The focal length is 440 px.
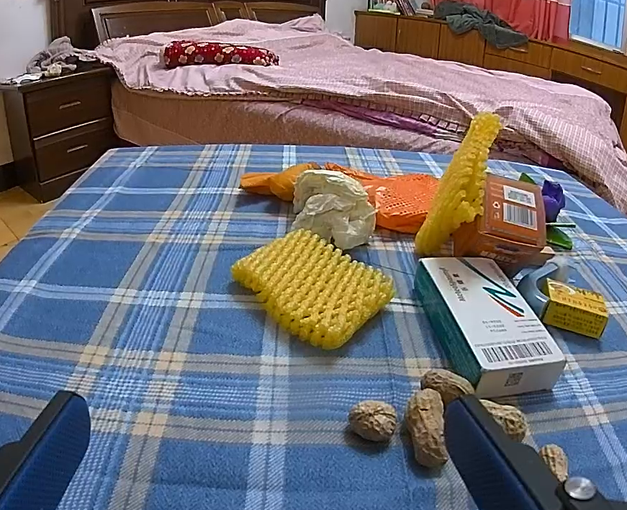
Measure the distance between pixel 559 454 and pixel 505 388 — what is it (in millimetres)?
42

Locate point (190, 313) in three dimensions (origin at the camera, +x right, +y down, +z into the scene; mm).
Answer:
(-62, 30, 217)

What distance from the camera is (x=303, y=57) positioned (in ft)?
6.12

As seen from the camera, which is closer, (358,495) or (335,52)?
(358,495)

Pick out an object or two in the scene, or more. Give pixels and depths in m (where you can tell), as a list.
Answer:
- orange mesh bag (394, 195)
- bed (348, 98): 1.111 m
- upright yellow foam net (463, 188)
- nightstand (56, 134): 1.517 m
- blue plaid tablecloth (146, 343): 0.196 m
- orange box (510, 217): 0.231 m

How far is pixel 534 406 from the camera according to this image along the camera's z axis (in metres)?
0.17

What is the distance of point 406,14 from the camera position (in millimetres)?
3277

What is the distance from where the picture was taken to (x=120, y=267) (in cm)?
24.9

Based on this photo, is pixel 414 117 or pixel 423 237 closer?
pixel 423 237

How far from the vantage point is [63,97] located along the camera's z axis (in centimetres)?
147.7

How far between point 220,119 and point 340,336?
1.26m

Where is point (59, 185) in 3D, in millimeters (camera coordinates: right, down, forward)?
(-1047, -300, 1609)

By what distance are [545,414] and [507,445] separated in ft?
0.37

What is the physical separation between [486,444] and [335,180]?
0.21 m

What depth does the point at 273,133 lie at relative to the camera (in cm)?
121.9

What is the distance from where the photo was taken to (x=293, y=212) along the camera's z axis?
13.01 inches

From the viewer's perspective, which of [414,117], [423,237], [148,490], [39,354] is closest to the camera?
[148,490]

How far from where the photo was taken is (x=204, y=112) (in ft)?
4.46
